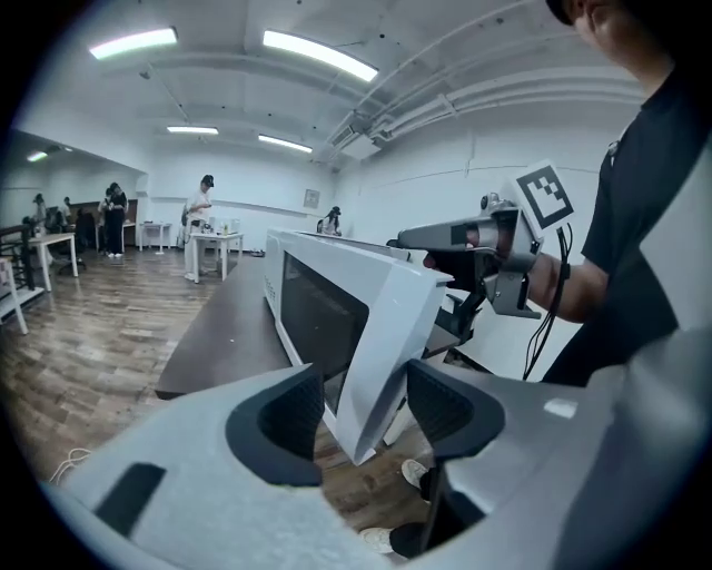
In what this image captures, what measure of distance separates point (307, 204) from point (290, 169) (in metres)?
1.158

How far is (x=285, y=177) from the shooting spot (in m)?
4.208

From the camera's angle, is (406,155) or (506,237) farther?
(406,155)

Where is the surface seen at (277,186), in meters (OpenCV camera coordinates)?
(-2.412, -2.757, 4.195)

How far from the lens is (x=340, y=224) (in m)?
4.576

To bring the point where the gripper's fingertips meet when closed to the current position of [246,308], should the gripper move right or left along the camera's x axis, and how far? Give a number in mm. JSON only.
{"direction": "left", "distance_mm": 373}

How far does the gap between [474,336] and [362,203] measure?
342.6cm

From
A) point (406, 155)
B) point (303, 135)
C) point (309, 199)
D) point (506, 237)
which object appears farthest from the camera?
point (309, 199)

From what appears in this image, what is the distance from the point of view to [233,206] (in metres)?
3.774

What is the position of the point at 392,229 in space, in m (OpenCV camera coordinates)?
(0.536, -0.891, 2.794)

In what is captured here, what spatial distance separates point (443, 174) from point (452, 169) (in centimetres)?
14.2

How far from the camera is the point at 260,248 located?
4.602m

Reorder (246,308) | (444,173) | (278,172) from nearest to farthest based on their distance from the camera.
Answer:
(246,308), (444,173), (278,172)

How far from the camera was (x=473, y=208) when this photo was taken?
1.614m

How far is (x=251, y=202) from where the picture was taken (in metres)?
3.989

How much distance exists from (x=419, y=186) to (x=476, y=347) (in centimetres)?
231.4

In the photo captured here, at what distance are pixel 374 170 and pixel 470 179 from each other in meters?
2.321

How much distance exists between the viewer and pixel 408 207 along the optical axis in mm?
2478

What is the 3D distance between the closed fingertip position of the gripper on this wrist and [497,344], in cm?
195.3

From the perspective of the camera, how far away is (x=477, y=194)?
1549 mm

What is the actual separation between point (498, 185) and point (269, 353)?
226.5cm

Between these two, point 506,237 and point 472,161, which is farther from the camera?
point 472,161

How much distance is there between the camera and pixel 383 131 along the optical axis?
2.253 meters

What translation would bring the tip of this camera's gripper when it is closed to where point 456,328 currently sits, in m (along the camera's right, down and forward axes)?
(0.791, 0.343, 1.158)

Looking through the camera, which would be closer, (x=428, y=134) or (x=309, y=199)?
(x=428, y=134)

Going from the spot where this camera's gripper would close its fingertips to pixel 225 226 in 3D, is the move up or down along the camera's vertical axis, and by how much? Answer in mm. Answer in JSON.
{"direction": "up", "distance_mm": 867}

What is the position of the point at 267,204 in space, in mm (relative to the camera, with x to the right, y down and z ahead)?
(-2698, -2238, 4245)
